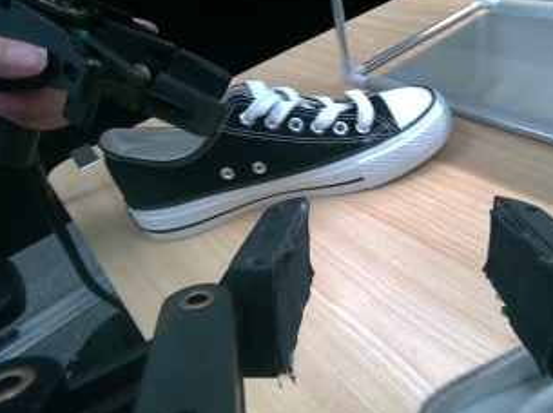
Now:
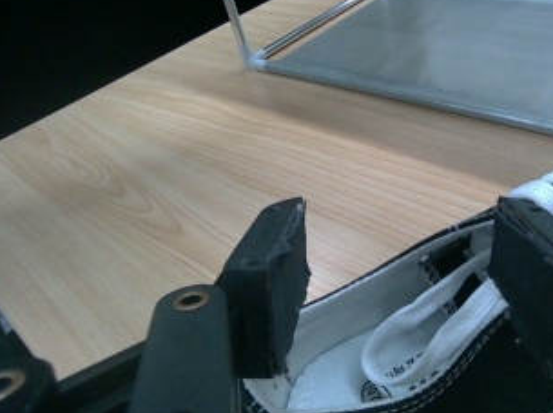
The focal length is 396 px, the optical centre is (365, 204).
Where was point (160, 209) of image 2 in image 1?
hidden
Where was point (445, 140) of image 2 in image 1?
out of view
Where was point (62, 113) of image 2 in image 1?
hidden
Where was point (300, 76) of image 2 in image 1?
hidden
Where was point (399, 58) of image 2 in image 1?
[503, 84]
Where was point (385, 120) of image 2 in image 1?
[491, 149]
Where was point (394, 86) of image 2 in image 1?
[500, 113]
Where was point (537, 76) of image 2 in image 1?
out of view
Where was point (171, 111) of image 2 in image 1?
hidden
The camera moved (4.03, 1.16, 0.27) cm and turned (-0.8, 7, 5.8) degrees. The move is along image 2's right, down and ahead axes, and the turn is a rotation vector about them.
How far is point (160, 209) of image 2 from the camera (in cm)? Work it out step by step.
Same point in image 1: hidden, so can't triangulate
Depth ≈ 28.5 cm
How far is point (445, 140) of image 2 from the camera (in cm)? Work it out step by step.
Same point in image 1: out of view, so can't triangulate
Depth ≈ 29.0 cm
